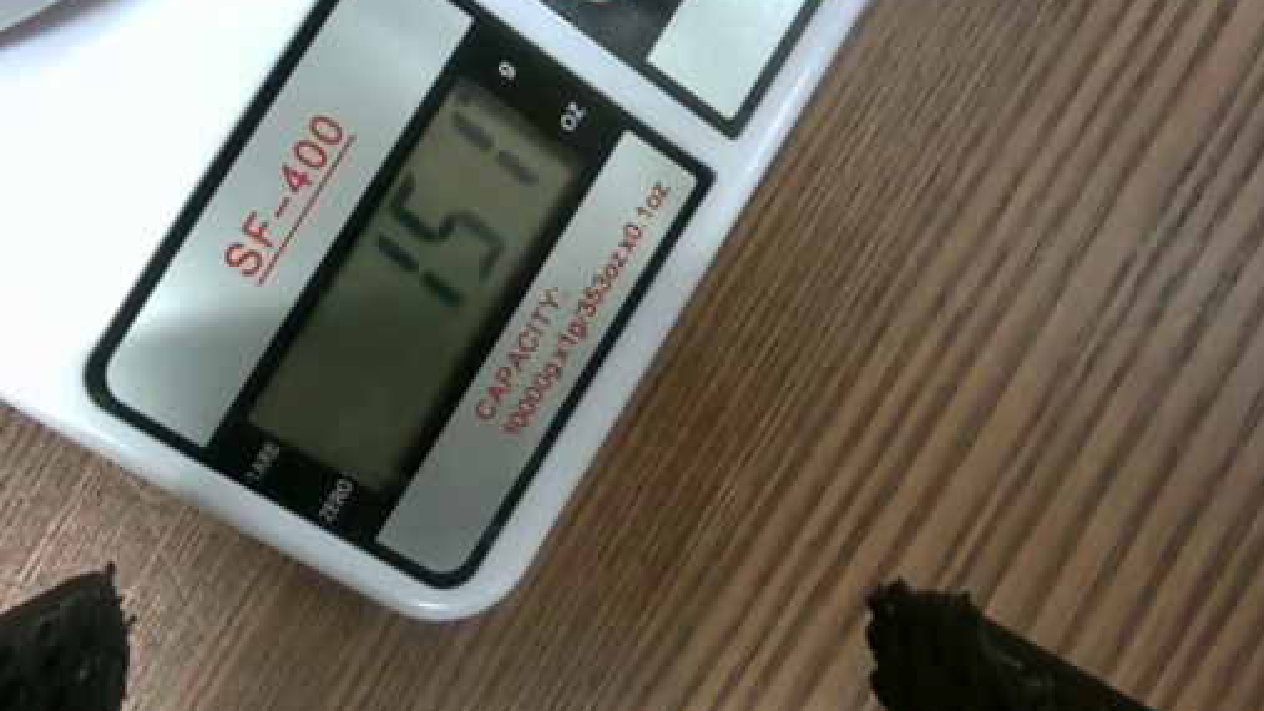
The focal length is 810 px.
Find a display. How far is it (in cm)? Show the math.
Pixel: (360, 387)
Edges: (319, 460), (523, 120)
Span in the image = sqrt((523 - 319)^2 + (460 - 120)^2) = 397 px
Real span: about 5.1 cm
Depth = focal length * real span / span in the image = 810 * 5.1 / 397 = 10.4 cm
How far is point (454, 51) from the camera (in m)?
0.103
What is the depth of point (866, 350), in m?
0.131
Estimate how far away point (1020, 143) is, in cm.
13.3
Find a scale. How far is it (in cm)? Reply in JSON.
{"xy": [300, 213], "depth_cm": 10.1}
